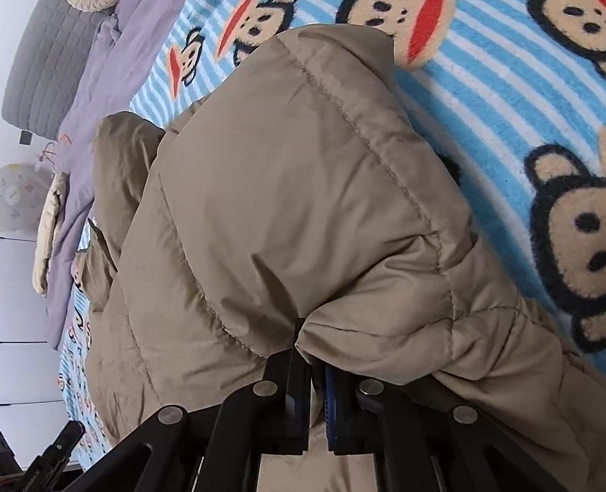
> camera to the point at [195, 172] distance pls
(Unit: cm) Tell me briefly.
Depth: 12.5 centimetres.
> Which would the camera see as farther away: the point at [147, 16] or the point at [211, 267]? Answer in a sentence.
The more distant is the point at [147, 16].
> Does the point at [150, 214] sit beyond the 10 centimetres mark from the camera? Write 1 for yes and 0 for no.
1
> What's the depth to the point at [517, 276]? (Unit: cm) Tell me briefly.
9.5 centimetres or so.
> Quick one: depth of the point at [326, 229]? (Unit: cm) Answer in a sentence.
It's about 9.4 centimetres away.
> In this picture, how far from the camera is the point at [482, 64]? (Unit: cm) Tell me briefly.
Estimated at 10.5 centimetres.
